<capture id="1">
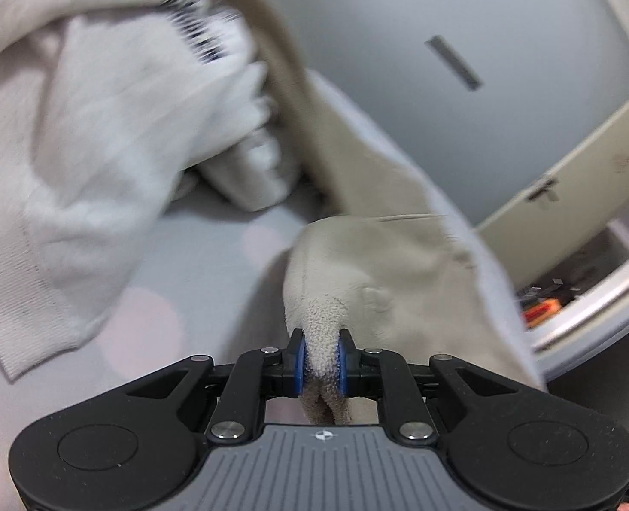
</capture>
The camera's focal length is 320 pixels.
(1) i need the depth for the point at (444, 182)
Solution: approx. 6.4 ft
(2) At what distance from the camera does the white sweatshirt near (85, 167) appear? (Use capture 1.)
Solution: approx. 0.5 ft
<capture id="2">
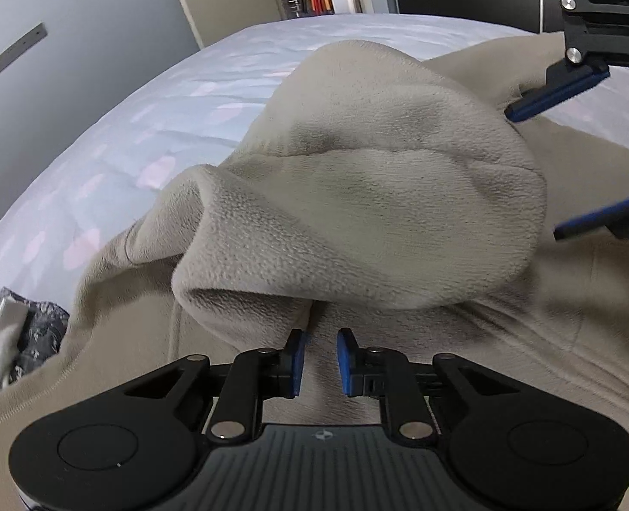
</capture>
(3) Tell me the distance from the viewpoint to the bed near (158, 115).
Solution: approx. 1.7 ft
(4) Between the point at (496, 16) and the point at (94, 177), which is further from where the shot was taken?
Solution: the point at (496, 16)
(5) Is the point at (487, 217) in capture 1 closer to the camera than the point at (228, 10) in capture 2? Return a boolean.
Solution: false
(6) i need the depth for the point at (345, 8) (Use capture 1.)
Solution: approx. 4.8 ft
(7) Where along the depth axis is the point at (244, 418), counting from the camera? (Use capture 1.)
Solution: approx. 0.2 ft
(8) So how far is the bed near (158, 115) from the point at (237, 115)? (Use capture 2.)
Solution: approx. 0.8 ft
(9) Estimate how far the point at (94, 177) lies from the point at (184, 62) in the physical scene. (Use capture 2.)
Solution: approx. 2.1 ft
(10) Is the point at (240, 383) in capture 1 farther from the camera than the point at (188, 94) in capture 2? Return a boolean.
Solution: false
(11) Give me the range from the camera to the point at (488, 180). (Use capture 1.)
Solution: approx. 6.1 ft
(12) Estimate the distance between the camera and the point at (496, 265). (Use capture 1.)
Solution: approx. 4.3 ft
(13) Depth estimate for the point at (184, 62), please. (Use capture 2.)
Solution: approx. 2.8 ft
